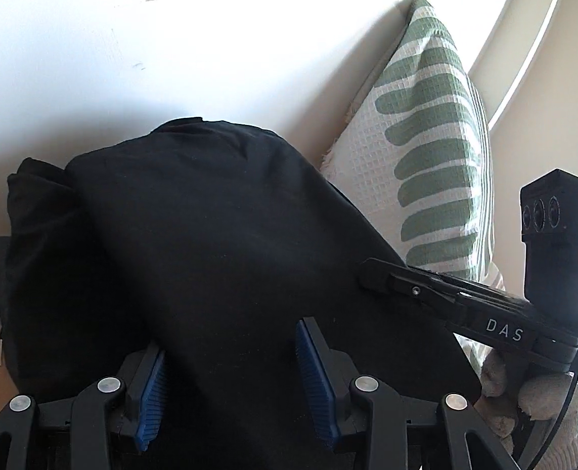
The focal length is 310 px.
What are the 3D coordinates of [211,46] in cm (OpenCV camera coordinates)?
(-6.1, -16.5, 22.6)

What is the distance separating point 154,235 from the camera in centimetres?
12.1

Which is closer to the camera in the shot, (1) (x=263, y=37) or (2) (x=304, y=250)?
(2) (x=304, y=250)

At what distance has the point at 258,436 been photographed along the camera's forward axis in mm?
91

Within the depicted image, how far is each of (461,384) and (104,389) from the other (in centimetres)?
17.5

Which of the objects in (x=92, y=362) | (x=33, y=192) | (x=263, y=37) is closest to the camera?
(x=92, y=362)

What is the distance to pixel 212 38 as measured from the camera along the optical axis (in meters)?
0.221

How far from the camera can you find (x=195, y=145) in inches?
7.13

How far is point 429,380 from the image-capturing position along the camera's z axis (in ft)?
0.464

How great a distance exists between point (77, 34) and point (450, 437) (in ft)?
0.890

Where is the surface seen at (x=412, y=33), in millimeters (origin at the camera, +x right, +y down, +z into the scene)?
(181, -271, 333)

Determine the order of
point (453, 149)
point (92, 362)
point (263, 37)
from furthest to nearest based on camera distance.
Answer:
1. point (453, 149)
2. point (263, 37)
3. point (92, 362)

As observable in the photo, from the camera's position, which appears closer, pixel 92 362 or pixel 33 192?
pixel 92 362

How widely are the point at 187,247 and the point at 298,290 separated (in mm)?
55

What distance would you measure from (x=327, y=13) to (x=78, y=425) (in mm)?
381

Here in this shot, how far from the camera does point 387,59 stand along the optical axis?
1.291ft

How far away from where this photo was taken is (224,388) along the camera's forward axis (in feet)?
0.311

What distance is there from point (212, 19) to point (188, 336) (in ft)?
0.795

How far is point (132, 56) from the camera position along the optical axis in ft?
0.608

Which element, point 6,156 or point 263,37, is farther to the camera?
point 263,37

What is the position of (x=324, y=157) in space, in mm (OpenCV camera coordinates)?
(55, -116, 453)

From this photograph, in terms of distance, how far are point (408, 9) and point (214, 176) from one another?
0.427 meters

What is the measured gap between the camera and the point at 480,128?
0.587 meters
